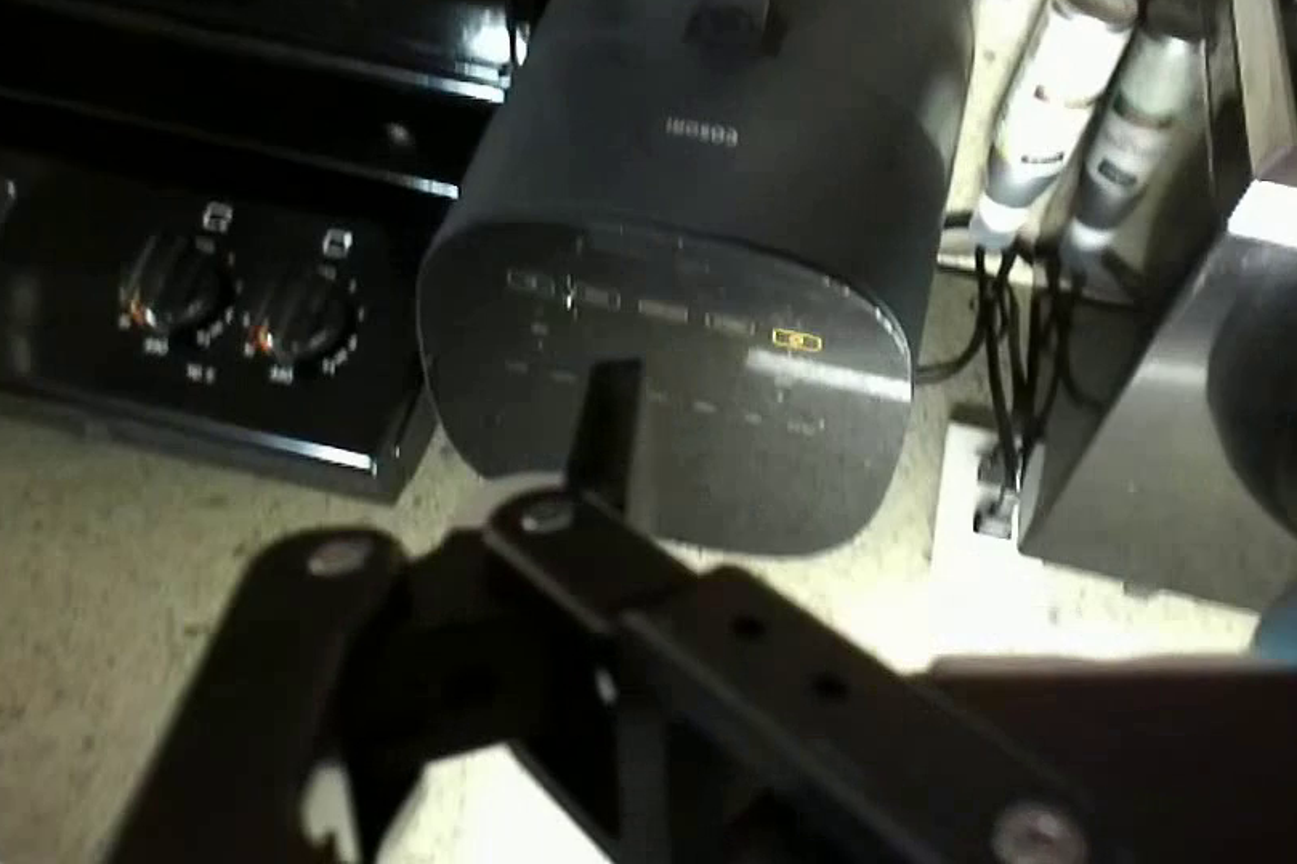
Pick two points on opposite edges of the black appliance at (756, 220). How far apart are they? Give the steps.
Actual span ≈ 24.4 cm
Edges: (468, 168), (937, 253)
Span in the image = √((937 - 468)² + (253 - 168)²) = 477 px
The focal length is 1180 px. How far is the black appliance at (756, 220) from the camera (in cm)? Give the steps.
Distance from the camera = focal length · actual span / span in the image = 1180 · 24.4 / 477 = 60.4 cm
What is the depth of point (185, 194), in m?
0.714
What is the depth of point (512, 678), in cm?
11.5
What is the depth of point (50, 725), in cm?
64.8
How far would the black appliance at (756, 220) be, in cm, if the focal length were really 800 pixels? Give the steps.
Distance from the camera = focal length · actual span / span in the image = 800 · 24.4 / 477 = 40.9 cm
